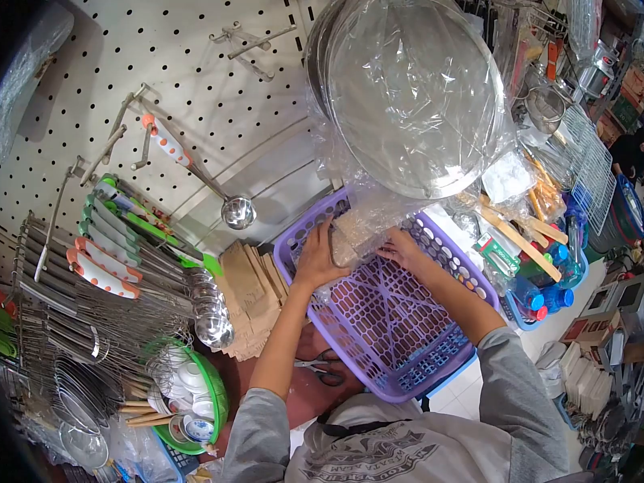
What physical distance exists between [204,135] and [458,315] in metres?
0.493

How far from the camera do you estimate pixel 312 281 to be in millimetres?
477

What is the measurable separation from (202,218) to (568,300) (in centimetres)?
93.7

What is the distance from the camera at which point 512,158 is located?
53.6cm

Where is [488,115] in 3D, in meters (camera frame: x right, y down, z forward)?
(0.247, -0.195, 0.276)

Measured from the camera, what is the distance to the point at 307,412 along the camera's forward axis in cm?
52.2

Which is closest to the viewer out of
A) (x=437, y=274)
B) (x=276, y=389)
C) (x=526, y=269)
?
(x=276, y=389)

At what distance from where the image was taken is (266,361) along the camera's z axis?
1.255 ft

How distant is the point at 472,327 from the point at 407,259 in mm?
193

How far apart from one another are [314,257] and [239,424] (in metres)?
0.350

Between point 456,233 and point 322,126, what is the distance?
1.528 ft

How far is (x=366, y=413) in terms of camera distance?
41.0 centimetres

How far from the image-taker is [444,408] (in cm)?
100.3

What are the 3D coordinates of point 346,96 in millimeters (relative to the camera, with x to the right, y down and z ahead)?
(23, -158, 237)

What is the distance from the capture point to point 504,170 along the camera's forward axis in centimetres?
53.2

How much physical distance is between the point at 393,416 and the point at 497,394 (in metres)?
0.224

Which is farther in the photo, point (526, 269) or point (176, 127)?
point (526, 269)

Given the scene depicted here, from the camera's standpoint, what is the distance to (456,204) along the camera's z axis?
1.917 ft

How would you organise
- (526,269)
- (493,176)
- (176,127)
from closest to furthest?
(176,127), (493,176), (526,269)

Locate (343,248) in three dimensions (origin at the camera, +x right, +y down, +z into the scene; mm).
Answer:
(49, 15, 564)

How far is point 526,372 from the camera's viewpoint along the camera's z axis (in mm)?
221

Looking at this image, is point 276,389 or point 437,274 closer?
point 276,389
